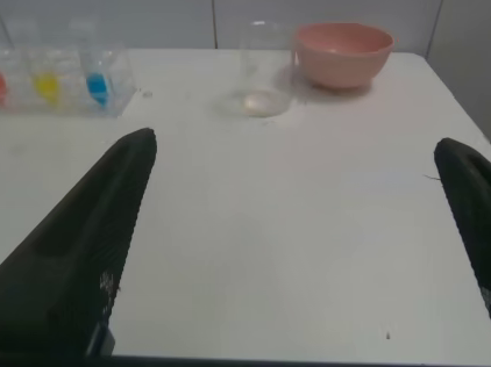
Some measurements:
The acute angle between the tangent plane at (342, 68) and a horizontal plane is 71°.
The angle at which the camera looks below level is 41°.
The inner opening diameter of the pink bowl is 14.2 centimeters.
